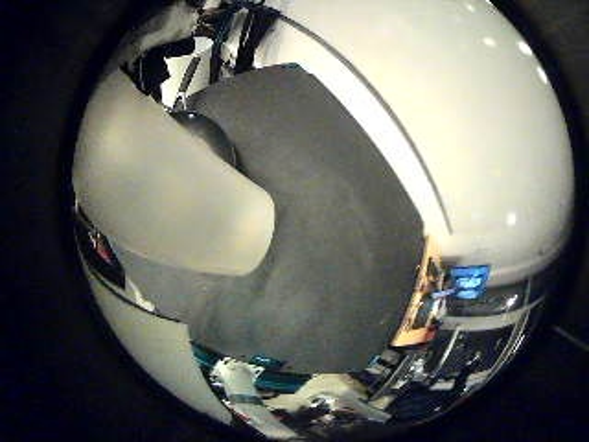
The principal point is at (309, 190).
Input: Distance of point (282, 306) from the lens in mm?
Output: 243 millimetres
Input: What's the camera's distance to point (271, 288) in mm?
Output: 246 millimetres
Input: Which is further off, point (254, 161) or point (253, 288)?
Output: point (254, 161)
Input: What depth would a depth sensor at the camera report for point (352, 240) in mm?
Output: 396 millimetres
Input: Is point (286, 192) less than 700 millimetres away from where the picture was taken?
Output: yes
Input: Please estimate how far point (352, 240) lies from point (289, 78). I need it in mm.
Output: 623 millimetres
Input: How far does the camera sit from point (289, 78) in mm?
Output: 438 millimetres
